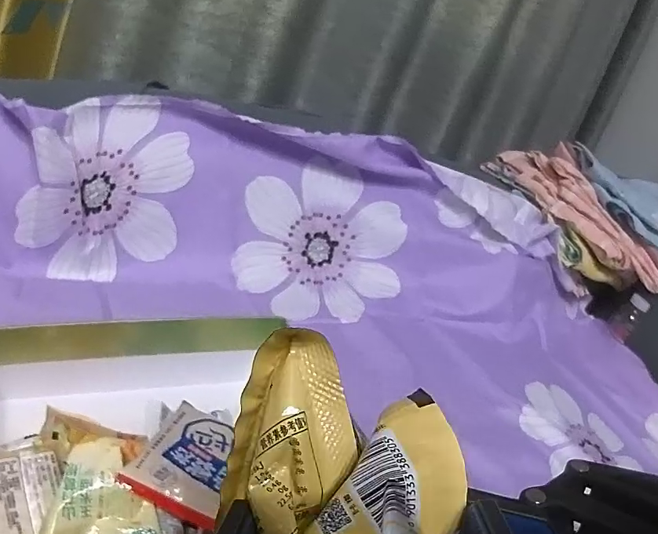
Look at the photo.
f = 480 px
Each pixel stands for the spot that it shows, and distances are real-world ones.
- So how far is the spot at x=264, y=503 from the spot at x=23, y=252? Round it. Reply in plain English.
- Straight line: 21 in.
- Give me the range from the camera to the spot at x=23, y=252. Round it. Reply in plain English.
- It's roughly 20 in from the lens.
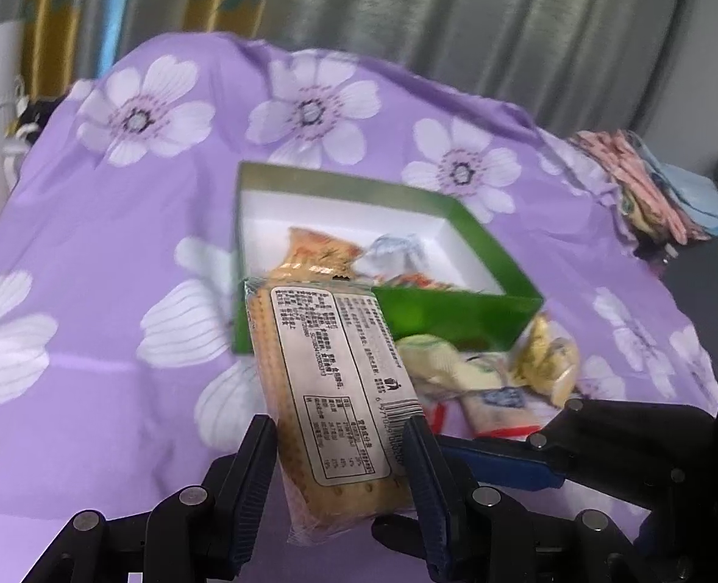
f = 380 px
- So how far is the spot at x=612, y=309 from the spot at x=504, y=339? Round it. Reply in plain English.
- Straight line: 13 in.
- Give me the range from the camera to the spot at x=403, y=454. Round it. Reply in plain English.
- It's roughly 4 in from the lens.
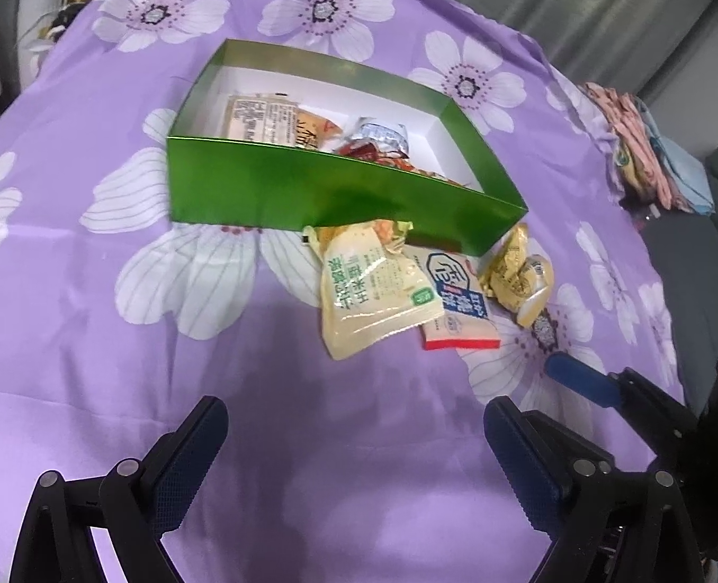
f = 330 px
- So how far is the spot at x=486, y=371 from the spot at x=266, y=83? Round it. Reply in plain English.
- Straight line: 14 in.
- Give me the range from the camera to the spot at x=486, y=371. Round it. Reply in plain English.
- It's roughly 9 in from the lens.
